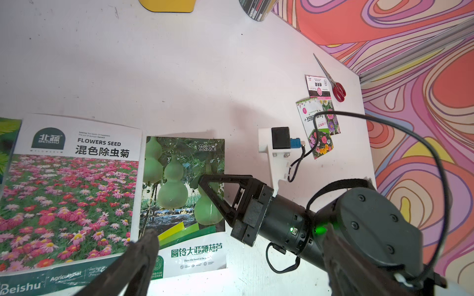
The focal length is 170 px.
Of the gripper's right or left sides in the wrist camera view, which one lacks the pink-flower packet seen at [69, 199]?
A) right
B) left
A
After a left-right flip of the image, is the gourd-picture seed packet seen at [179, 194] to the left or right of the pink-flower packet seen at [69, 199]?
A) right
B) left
B
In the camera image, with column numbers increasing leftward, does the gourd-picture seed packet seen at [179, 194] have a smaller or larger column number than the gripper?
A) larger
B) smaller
A
